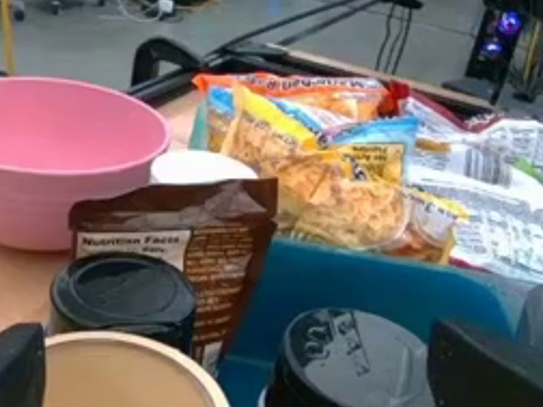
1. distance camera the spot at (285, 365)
about 18 centimeters
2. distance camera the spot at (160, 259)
about 22 centimeters
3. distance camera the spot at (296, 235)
about 34 centimeters
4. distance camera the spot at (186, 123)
about 64 centimeters
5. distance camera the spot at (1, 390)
about 8 centimeters
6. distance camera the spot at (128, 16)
about 465 centimeters
